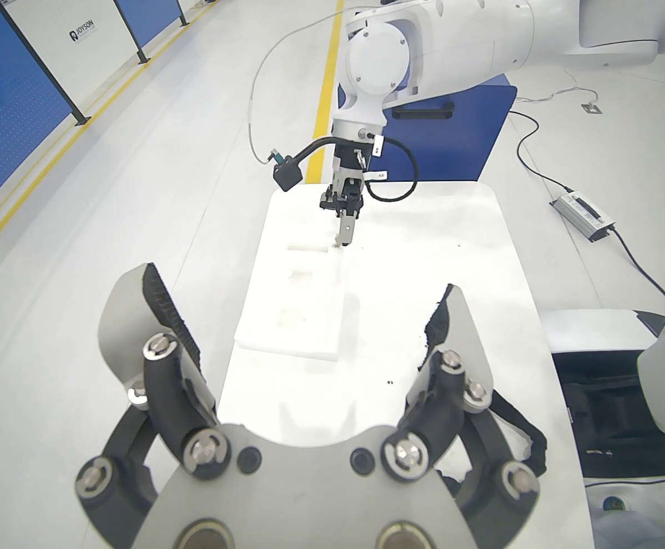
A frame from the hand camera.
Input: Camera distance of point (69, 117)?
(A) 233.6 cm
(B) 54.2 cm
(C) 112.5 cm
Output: A
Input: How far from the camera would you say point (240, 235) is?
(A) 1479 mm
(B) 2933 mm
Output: A
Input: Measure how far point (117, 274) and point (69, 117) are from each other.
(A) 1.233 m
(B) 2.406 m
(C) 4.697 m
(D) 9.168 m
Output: B
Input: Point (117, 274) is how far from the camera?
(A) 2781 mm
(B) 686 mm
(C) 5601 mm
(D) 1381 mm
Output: D
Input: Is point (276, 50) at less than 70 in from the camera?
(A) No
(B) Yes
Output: A
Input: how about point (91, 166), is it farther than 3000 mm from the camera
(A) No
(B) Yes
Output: A
